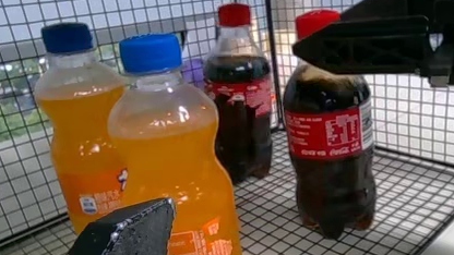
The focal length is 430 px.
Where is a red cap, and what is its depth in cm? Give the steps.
Pixel: (313, 21)
Edges: (297, 29), (333, 11)
Apparent size = √((333 - 297)² + (29 - 11)²) = 40 px
Physical size ≈ 2.4 cm
Depth = focal length · physical size / apparent size = 430 · 2.4 / 40 = 25.8 cm
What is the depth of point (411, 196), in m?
0.364
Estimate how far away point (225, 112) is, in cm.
36.7
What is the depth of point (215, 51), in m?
0.365
